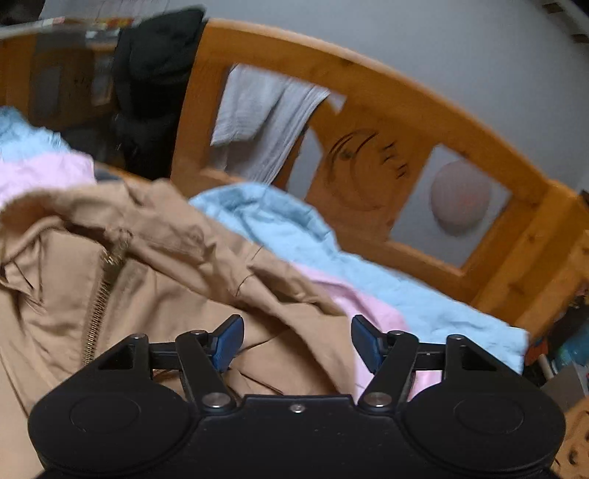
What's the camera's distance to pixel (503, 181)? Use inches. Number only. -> 10.8
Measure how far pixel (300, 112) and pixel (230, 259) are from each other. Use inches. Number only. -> 23.0
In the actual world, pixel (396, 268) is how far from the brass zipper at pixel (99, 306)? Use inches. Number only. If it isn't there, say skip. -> 13.3
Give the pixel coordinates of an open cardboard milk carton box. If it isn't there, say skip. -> skip
